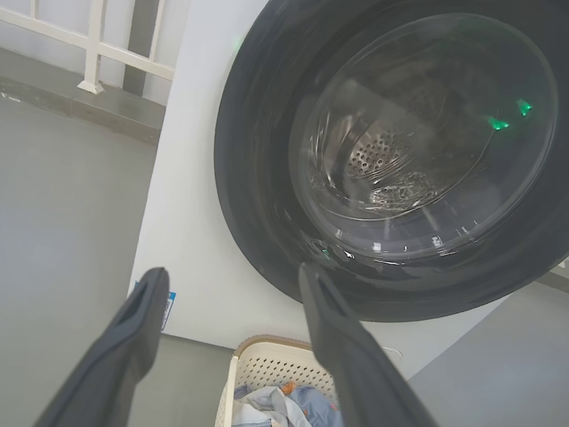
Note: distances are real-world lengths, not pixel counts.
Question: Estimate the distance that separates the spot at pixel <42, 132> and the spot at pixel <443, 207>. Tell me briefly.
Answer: They're about 93.6 centimetres apart.

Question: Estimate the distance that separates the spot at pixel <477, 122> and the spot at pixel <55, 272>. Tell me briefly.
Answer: They're about 69.7 centimetres apart.

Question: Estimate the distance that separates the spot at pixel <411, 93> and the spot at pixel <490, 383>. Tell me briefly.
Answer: They're about 79.2 centimetres apart.

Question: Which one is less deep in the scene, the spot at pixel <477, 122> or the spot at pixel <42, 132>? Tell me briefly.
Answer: That's the spot at pixel <477, 122>.

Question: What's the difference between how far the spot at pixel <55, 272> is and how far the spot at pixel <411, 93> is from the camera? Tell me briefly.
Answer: Depth difference is 16.3 centimetres.

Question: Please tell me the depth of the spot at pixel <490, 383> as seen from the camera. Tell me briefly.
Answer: I'd estimate 85.2 centimetres.

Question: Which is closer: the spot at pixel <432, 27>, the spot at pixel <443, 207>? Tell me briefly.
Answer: That's the spot at pixel <432, 27>.

